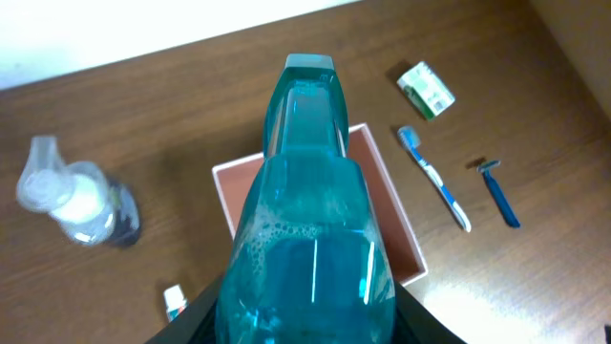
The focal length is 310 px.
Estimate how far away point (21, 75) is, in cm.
39.0
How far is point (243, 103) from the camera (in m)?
0.46
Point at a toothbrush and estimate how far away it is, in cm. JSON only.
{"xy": [408, 137], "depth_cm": 48.6}
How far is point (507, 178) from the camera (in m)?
0.52
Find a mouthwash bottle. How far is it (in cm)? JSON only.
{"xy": [308, 290], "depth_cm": 6.4}
